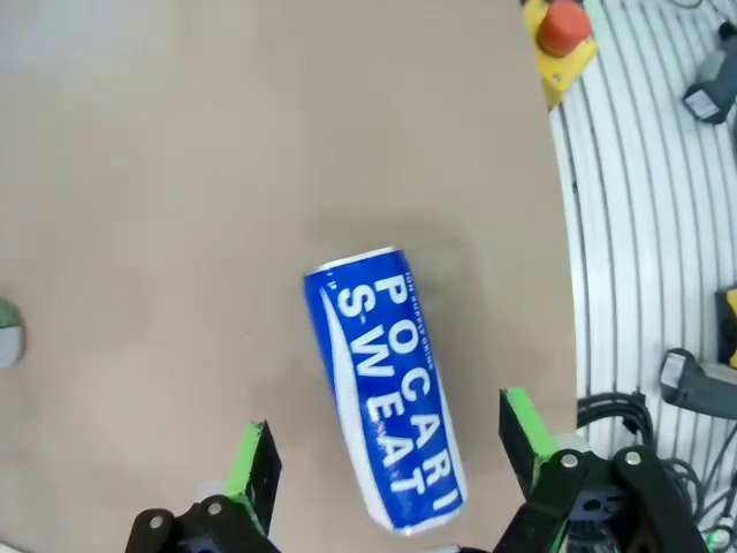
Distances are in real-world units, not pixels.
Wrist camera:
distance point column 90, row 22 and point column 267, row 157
It comes to 8.9 inches.
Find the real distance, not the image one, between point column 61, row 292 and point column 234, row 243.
Looks like 5.9 inches.
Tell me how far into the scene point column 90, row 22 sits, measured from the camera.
That's 9.2 inches.
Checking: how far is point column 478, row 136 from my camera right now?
9.3 inches.
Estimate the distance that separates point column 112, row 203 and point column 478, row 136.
Around 9.8 inches, point to point.
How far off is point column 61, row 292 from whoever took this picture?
9.7 inches, roughly.
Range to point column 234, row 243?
Roughly 9.6 inches from the viewpoint.
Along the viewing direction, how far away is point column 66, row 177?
9.5 inches.
